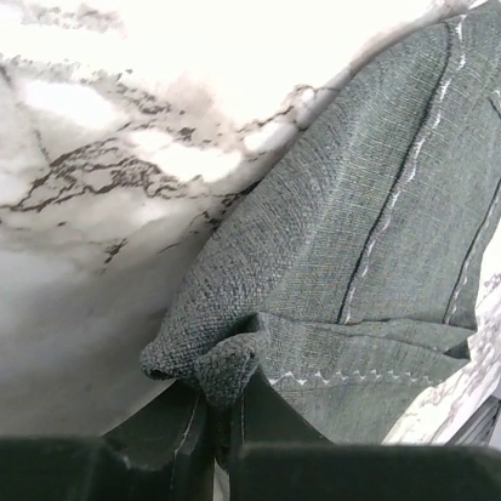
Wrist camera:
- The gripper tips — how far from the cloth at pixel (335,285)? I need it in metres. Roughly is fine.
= 0.07
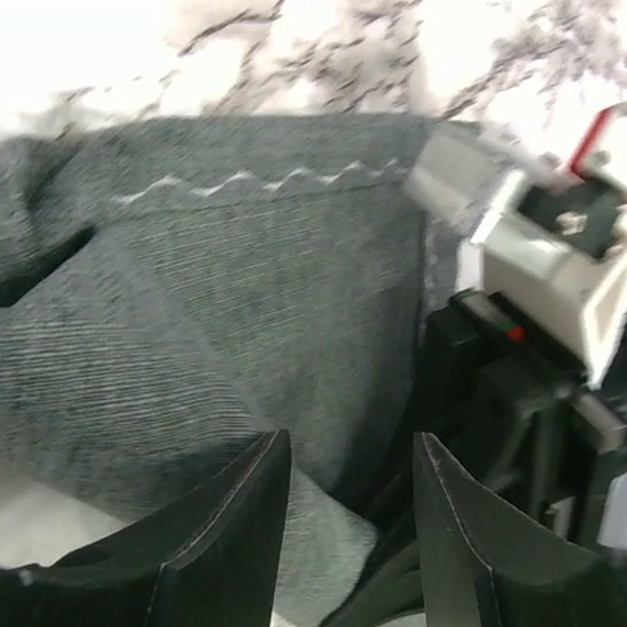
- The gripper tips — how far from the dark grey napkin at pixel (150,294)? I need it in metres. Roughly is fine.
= 0.06
